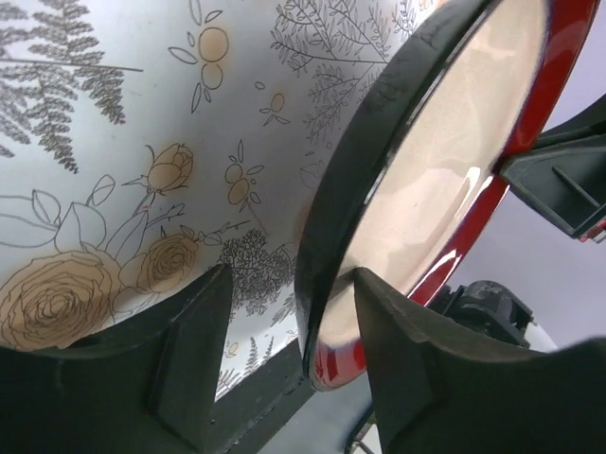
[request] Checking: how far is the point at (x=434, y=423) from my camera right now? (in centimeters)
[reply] 6.7 centimeters
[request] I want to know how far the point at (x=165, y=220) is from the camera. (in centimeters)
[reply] 13.7 centimeters
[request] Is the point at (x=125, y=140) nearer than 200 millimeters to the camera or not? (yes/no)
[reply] Yes
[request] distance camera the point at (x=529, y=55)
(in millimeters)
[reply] 171 millimeters
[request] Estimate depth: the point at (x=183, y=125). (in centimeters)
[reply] 12.6 centimeters
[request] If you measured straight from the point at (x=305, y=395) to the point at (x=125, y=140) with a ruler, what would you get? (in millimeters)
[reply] 334 millimeters
